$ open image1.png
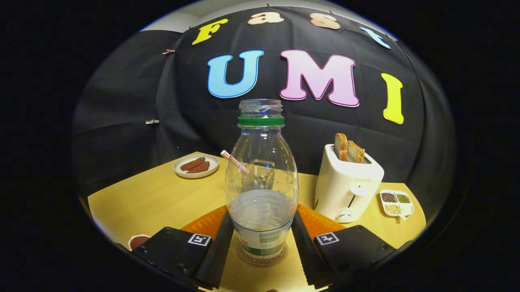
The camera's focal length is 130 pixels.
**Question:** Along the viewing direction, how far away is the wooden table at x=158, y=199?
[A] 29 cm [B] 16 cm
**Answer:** [A] 29 cm

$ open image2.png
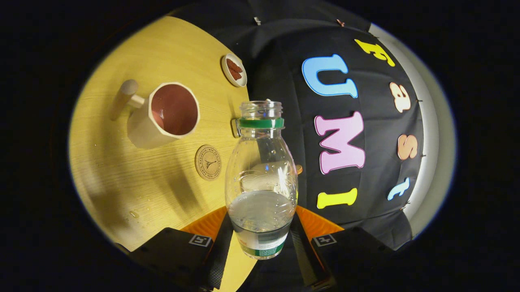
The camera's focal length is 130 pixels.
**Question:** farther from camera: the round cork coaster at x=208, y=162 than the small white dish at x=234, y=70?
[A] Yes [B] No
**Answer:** [B] No

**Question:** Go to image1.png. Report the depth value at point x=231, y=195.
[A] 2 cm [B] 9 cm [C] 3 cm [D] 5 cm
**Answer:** [B] 9 cm

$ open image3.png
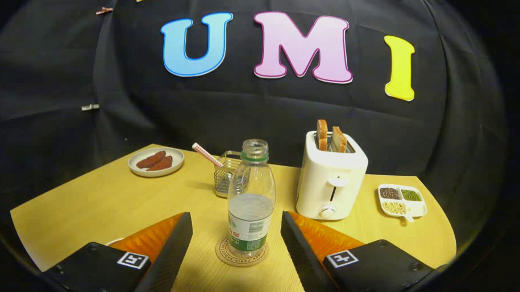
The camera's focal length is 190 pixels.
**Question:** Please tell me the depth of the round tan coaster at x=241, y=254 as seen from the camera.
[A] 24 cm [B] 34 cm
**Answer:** [A] 24 cm

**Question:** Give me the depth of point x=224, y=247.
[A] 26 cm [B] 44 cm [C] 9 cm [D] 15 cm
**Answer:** [A] 26 cm

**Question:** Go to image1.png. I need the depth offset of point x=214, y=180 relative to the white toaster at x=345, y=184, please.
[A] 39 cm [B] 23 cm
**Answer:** [B] 23 cm

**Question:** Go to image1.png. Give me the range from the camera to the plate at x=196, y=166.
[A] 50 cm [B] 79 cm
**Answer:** [A] 50 cm

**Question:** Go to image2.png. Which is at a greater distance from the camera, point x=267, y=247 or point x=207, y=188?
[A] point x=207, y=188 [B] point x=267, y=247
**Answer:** [A] point x=207, y=188

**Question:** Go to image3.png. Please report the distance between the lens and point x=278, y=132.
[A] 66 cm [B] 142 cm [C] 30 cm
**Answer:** [A] 66 cm

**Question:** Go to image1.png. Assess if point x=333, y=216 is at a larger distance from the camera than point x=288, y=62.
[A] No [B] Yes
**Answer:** [A] No

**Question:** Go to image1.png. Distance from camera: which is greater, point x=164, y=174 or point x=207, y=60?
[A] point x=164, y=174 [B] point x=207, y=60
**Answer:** [B] point x=207, y=60

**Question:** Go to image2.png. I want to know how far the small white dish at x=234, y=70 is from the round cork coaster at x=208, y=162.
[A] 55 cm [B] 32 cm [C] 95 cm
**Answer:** [A] 55 cm

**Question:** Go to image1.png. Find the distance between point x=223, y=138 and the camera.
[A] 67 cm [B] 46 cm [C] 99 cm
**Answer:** [A] 67 cm

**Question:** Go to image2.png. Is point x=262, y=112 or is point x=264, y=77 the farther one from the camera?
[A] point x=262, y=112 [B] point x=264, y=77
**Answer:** [B] point x=264, y=77

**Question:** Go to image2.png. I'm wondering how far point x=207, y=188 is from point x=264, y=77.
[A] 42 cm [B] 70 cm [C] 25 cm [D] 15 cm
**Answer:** [B] 70 cm

